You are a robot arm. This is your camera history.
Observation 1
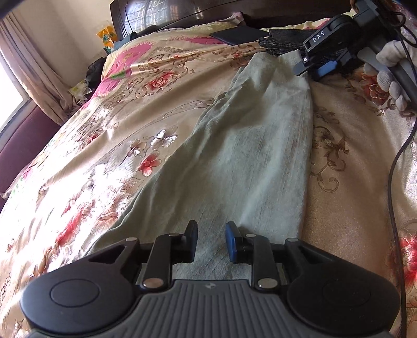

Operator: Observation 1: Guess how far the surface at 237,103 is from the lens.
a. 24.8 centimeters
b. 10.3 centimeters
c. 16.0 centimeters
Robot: a. 24.8 centimeters
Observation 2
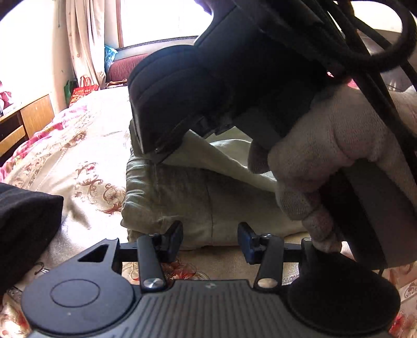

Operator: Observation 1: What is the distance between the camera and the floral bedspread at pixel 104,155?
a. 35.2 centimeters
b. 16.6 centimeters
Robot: a. 35.2 centimeters
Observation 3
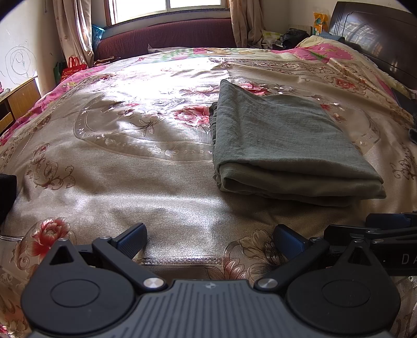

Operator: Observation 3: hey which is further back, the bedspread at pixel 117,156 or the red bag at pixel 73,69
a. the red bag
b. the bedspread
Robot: a. the red bag
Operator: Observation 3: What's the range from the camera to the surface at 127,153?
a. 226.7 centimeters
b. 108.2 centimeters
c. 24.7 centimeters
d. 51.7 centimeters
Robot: c. 24.7 centimeters
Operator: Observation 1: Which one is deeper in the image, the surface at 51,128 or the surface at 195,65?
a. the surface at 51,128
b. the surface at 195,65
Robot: a. the surface at 51,128
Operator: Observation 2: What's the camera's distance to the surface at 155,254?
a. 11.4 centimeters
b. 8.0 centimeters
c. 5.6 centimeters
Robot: b. 8.0 centimeters
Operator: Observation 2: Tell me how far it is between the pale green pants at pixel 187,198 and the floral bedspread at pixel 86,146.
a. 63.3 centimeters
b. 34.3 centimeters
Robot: b. 34.3 centimeters
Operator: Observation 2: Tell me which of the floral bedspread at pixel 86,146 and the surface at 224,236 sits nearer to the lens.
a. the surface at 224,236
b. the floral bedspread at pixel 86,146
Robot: a. the surface at 224,236
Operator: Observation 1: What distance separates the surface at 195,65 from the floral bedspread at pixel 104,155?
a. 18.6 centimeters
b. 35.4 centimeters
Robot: b. 35.4 centimeters
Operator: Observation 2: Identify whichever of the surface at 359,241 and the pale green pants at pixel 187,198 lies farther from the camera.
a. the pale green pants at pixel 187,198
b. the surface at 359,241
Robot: a. the pale green pants at pixel 187,198
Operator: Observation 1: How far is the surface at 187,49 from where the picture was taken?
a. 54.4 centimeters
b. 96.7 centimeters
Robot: a. 54.4 centimeters
